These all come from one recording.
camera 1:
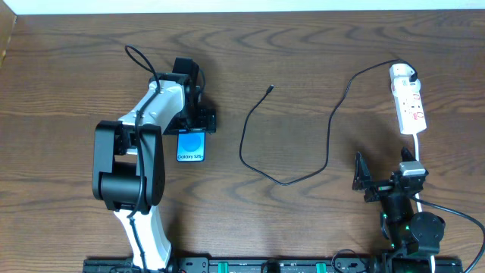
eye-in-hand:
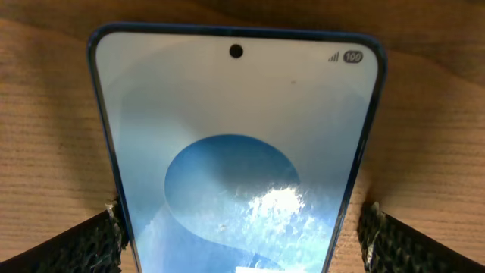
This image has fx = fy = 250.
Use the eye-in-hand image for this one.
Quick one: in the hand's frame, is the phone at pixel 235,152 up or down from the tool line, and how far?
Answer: 38 mm up.
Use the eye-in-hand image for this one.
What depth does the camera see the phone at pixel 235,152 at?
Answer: 70 mm.
